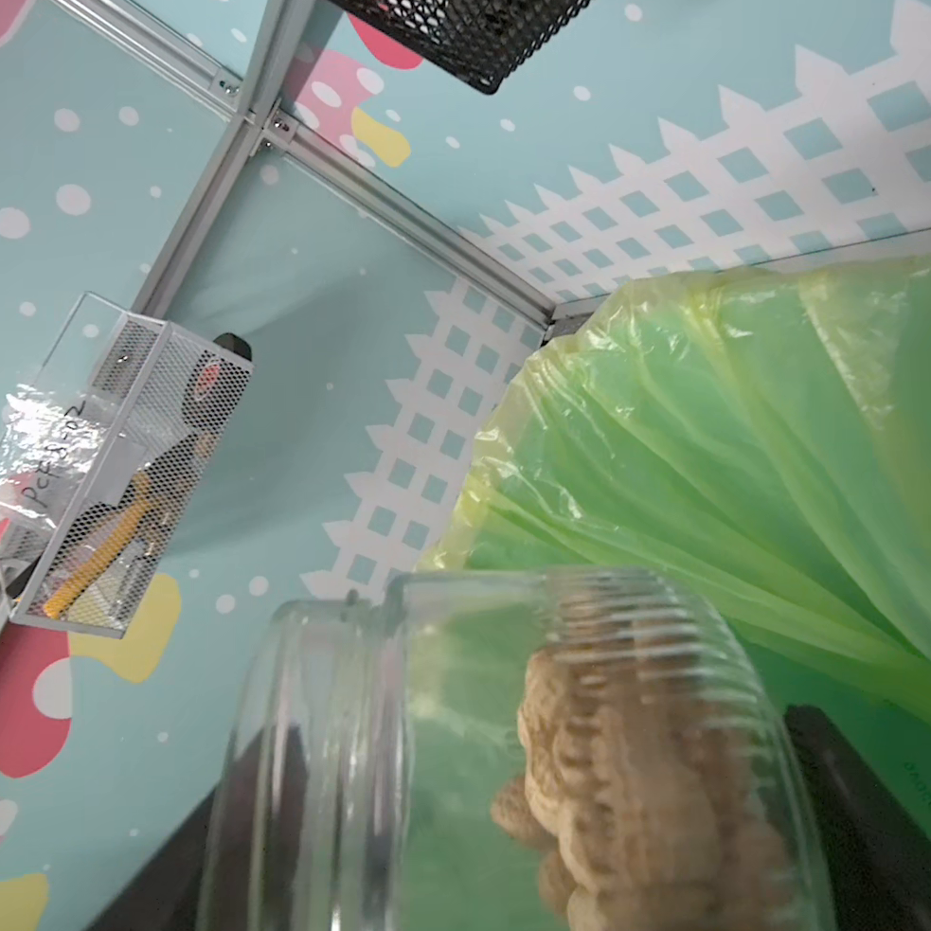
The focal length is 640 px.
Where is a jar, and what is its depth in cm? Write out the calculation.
Pixel: (409, 740)
Edge pixels: (221, 786), (801, 786)
Size in pixels = 801 - 221 = 580 px
Physical size: about 6.7 cm
Depth = focal length * physical size / size in pixels = 640 * 6.7 / 580 = 7.4 cm
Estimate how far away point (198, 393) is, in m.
0.565
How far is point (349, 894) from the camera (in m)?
0.064
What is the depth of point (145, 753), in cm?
67.9
